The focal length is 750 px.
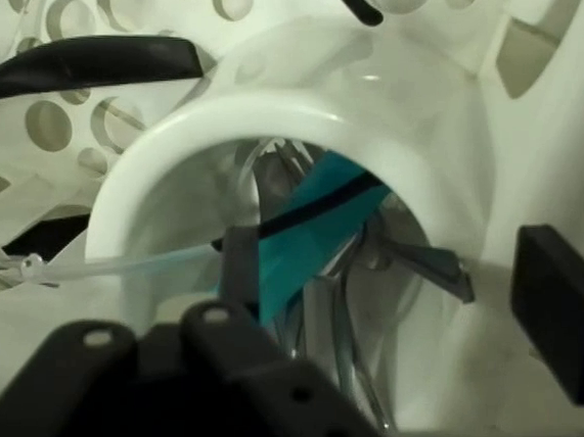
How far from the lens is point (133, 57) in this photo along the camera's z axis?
268 mm

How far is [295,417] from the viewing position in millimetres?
92

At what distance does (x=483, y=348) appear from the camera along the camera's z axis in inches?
8.16

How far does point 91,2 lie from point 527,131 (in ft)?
0.624

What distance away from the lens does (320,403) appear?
9.5cm

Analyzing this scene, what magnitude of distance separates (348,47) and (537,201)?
3.70 inches

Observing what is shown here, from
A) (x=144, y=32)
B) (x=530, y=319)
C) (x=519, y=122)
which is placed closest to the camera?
(x=530, y=319)

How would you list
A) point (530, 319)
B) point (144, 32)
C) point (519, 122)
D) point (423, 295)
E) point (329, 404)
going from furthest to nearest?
point (144, 32) > point (423, 295) > point (519, 122) > point (530, 319) > point (329, 404)

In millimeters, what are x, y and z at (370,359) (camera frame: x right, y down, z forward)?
(28, 50, 273)

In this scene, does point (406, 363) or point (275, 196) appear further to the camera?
point (275, 196)

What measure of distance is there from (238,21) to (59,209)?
11.2 cm

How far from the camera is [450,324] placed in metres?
0.210

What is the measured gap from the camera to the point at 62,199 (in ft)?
1.058

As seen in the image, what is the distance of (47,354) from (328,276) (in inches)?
6.60

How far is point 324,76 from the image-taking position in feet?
0.713

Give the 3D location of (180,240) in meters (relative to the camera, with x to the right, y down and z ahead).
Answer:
(-0.038, 0.007, 0.253)

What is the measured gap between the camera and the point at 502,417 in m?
0.330

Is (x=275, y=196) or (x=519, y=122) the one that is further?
(x=275, y=196)

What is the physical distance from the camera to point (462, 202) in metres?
0.196

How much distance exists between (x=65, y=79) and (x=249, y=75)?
0.251 feet

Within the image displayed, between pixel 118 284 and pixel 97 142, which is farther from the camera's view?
pixel 97 142

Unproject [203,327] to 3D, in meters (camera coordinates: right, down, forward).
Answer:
(-0.014, 0.017, 0.120)

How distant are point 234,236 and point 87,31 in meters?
0.183
